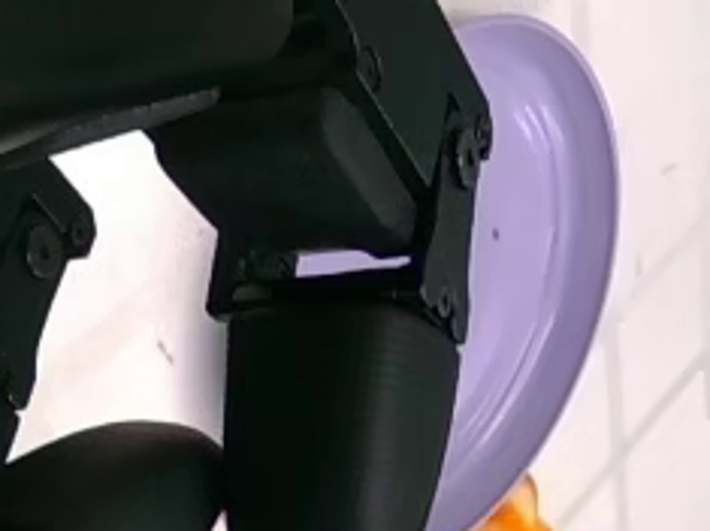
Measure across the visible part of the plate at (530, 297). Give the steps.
True span: about 17.7 cm
Opposite edges: (511, 484), (545, 21)
Span in the image = sqrt((545 - 511)^2 + (484 - 21)^2) = 464 px
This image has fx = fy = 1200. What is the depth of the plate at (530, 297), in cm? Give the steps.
Depth = focal length * true span / span in the image = 1200 * 17.7 / 464 = 45.8 cm
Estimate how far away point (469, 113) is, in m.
0.147
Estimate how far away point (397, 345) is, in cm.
13.2
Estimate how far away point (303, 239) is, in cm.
13.5
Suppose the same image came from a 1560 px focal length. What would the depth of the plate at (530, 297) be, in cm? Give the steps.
Depth = focal length * true span / span in the image = 1560 * 17.7 / 464 = 59.5 cm
